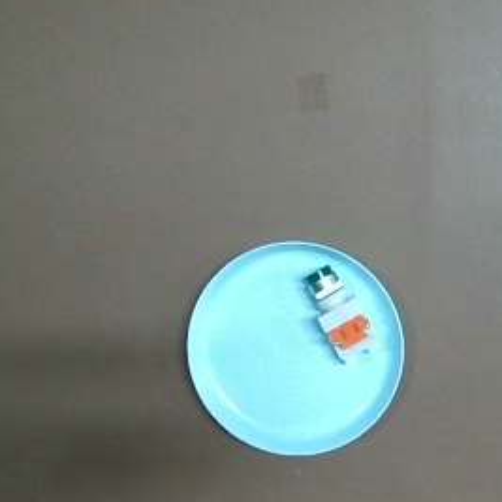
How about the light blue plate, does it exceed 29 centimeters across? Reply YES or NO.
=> NO
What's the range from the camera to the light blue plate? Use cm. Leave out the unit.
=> 63.0
